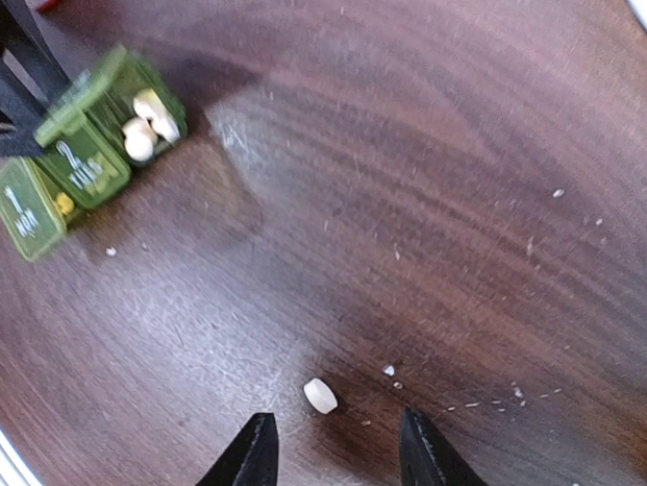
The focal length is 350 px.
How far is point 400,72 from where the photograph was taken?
0.126 metres

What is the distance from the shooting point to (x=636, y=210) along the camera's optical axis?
107 millimetres

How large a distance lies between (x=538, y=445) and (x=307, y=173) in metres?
0.137

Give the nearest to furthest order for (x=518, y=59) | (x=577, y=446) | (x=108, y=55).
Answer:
1. (x=577, y=446)
2. (x=518, y=59)
3. (x=108, y=55)

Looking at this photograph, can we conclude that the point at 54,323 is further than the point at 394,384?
Yes

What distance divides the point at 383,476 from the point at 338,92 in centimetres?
14.6

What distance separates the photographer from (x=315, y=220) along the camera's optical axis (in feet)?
0.405

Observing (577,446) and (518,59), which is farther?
(518,59)

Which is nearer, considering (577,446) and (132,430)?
(577,446)

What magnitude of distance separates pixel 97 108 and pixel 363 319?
0.125 meters

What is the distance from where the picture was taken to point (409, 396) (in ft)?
0.369

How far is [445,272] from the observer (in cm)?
11.6

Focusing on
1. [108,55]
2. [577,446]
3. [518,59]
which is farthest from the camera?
[108,55]

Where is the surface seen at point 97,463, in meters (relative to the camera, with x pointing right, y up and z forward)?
(-0.110, -0.107, 0.124)

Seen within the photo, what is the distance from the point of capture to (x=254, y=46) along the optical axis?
13.5cm

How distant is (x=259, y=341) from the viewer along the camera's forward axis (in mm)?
121

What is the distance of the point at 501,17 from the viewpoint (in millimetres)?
123

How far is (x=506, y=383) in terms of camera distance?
10.8 cm

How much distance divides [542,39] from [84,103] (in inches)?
7.39

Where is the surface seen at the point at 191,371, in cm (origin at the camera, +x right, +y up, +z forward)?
(-5.1, -4.9, 12.3)

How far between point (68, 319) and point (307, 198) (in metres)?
0.126

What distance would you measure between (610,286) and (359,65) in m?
0.133

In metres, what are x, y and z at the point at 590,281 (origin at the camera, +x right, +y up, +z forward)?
(0.101, -0.015, 0.108)
